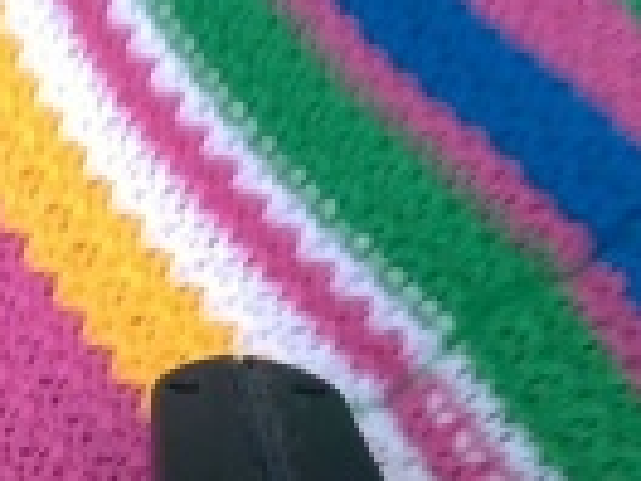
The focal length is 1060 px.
- How far away from the viewer does the spot at [473, 21] sit? Reply in plain English.
- It's 0.151 m away.
- Compute the depth of the spot at [201, 172] in camera coordinates. Reply in plain English.
- It's roughly 0.140 m from the lens.
- how far is the spot at [201, 172] from the spot at [628, 298] in real life
Reply in plain English.
- That's roughly 0.055 m.
- distance from the spot at [366, 143] to the spot at [288, 357]? Reply in plain English.
- ~0.030 m
- Depth estimate for the spot at [288, 357], please. Reply in plain English.
- Somewhere near 0.133 m.
- how far away is the spot at [628, 298] from the camera in this shot
Reply in plain English.
- Depth: 0.136 m.
- What is the depth value of the spot at [167, 41]? Reply in plain English.
- The spot at [167, 41] sits about 0.147 m away.
- how far away is the spot at [366, 143] from the camera in this shot
Reply in plain English.
- I'd estimate 0.142 m.
